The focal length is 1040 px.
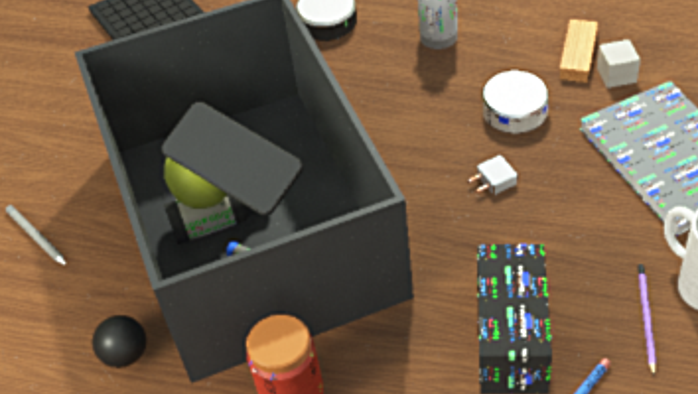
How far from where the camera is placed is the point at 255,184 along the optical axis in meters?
1.137

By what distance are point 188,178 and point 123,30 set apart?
43.2 cm

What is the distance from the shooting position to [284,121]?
1.378m

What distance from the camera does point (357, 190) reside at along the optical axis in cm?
123.6

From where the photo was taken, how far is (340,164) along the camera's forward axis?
129.1 cm

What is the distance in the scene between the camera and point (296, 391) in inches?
41.05

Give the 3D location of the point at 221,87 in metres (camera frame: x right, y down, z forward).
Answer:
(-0.162, -0.140, 1.355)

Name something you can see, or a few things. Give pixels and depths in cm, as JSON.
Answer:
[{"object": "box", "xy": [513, 320], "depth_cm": 105.3}, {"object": "can", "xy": [328, 12], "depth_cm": 146.7}]

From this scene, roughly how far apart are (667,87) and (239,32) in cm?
55.1

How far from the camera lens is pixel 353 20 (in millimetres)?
1480

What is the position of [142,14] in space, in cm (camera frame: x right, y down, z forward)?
(-29.6, -26.3, 153.0)

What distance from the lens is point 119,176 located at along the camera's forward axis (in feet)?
3.630

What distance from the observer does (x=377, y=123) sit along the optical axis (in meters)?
1.364

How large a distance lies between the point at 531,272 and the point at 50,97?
2.407ft

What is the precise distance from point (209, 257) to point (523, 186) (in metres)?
0.386
